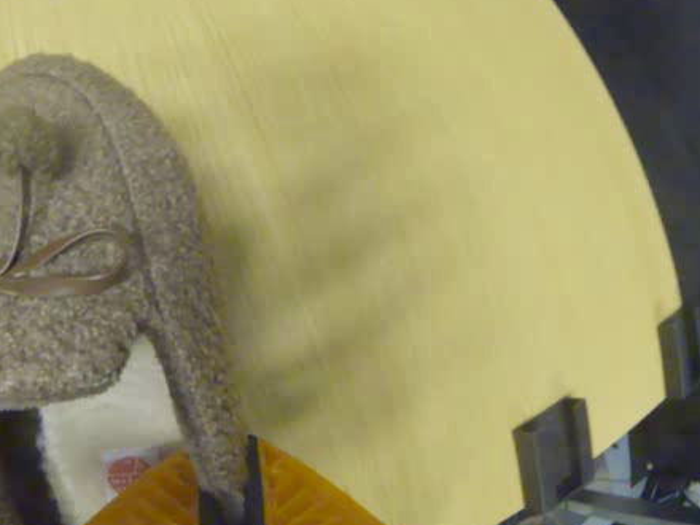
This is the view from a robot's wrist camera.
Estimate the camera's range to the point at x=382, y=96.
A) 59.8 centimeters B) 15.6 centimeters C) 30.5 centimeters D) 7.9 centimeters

C) 30.5 centimeters

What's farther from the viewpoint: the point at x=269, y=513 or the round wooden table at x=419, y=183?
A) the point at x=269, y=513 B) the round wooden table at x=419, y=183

B) the round wooden table at x=419, y=183

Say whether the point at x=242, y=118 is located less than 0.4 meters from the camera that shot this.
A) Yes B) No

A) Yes

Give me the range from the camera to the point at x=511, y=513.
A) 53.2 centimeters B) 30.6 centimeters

B) 30.6 centimeters

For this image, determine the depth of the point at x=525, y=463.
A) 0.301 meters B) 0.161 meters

A) 0.301 meters

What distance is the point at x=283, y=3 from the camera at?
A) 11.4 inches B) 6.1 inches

A) 11.4 inches

